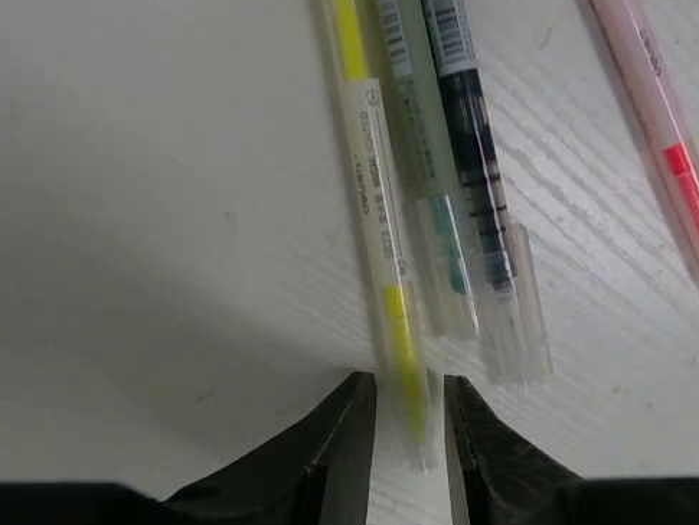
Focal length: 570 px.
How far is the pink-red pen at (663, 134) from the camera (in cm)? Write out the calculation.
Physical size ~ 1.1 cm
Edges: (648, 141), (685, 127)
Size in pixels = sqrt((685 - 648)**2 + (141 - 127)**2) = 40 px
Distance = focal length * physical size / size in pixels = 570 * 1.1 / 40 = 15.7 cm
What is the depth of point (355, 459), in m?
0.12
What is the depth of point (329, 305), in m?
0.14
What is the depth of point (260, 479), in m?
0.08
